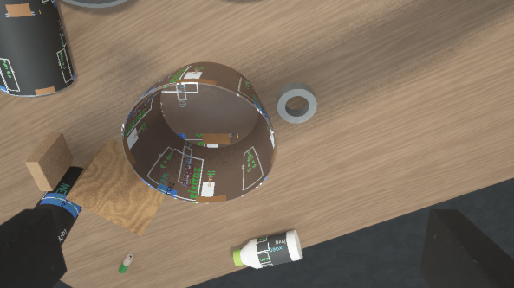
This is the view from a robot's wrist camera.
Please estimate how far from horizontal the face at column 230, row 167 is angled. Roughly 77°
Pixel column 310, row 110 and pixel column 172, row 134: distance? Roughly 196 mm
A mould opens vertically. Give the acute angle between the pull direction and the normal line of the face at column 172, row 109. Roughly 0°
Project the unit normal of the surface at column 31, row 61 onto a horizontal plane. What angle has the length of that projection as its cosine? Roughly 58°
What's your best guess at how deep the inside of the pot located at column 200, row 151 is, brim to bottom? Roughly 93 mm
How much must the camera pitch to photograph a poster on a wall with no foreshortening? Roughly 53°
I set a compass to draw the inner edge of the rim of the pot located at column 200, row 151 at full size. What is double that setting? Roughly 170 mm
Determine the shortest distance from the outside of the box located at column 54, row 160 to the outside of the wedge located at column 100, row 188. Roughly 21 mm
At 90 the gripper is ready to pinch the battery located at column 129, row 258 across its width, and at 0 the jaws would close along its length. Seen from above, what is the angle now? Roughly 58°
